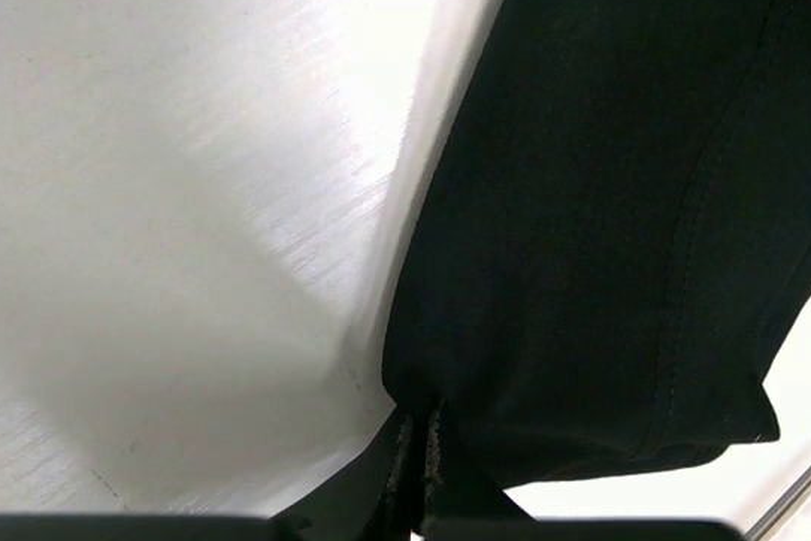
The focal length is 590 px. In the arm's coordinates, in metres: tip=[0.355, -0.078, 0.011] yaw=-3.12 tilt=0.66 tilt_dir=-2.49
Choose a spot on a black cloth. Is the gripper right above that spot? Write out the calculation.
Black cloth: at (671, 150)
Going straight down, the gripper lands at: (422, 408)
Offset right in the picture ≈ 0.073 m
Offset up in the picture ≈ 0.057 m
Picture right, in the arm's axes = (cos(yaw), sin(yaw)) = (cos(-3.12), sin(-3.12)) = (-1.000, -0.022)
Picture up, in the arm's axes = (-sin(yaw), cos(yaw)) = (0.022, -1.000)
Move = offset right × picture right + offset up × picture up = 0.073 × (-1.000, -0.022) + 0.057 × (0.022, -1.000) = (-0.072, -0.059) m
Goal = tip + move = (0.355, -0.078) + (-0.072, -0.059) = (0.283, -0.137) m
Length of the move = √((-0.072)² + (-0.059)²) = 0.093 m
Lined up (within 0.02 m)? 0.093 ≥ 0.02, so no
